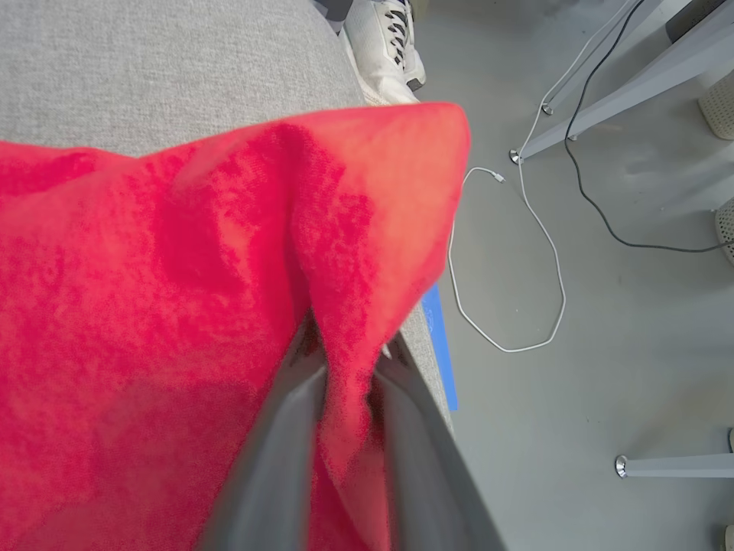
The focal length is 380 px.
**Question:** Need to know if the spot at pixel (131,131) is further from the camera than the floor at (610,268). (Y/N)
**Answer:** N

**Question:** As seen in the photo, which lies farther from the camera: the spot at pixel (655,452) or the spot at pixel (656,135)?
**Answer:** the spot at pixel (656,135)

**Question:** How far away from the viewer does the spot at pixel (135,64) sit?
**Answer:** 179 millimeters

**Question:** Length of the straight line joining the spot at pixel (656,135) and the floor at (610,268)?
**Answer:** 585 millimeters

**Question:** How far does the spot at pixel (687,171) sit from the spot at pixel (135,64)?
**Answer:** 1614 millimeters

